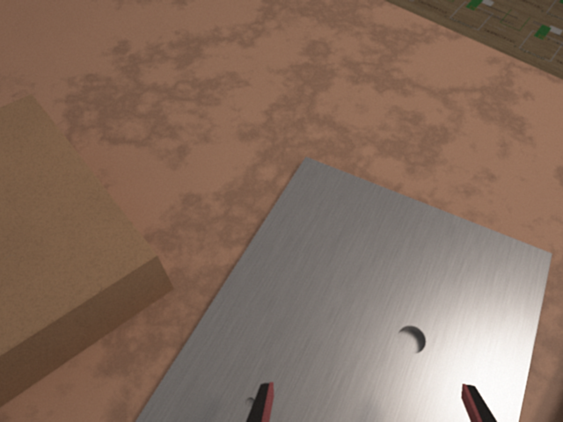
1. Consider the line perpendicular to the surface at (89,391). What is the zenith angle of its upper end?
Approximately 0°
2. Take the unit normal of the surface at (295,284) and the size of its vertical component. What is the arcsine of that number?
Approximately 90°
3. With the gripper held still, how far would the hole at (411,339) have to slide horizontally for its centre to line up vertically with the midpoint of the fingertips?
Approximately 5 cm
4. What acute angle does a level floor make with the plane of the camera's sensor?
Approximately 34°
